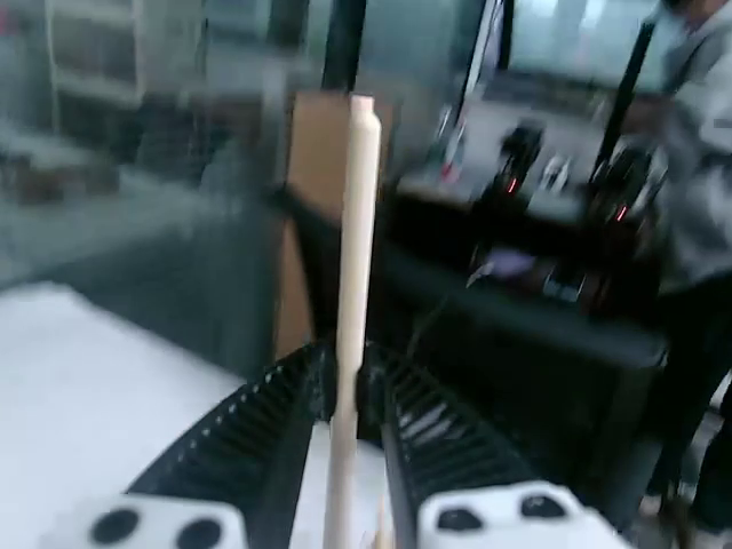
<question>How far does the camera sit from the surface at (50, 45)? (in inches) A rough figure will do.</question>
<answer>32 in</answer>
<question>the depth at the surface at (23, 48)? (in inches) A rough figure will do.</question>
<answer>31 in</answer>
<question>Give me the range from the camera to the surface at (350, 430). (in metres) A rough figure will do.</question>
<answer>0.14 m</answer>
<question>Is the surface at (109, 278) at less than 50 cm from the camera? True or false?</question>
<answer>false</answer>
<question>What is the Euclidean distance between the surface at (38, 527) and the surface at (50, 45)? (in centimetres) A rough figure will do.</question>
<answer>75 cm</answer>
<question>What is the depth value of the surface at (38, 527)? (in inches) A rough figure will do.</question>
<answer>15 in</answer>
